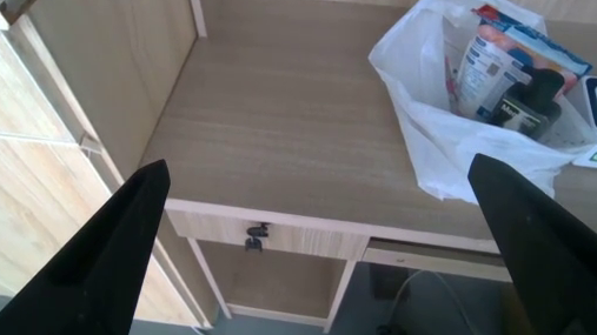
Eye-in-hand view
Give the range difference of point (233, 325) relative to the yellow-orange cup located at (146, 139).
yellow-orange cup not found
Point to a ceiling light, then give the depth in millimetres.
not visible
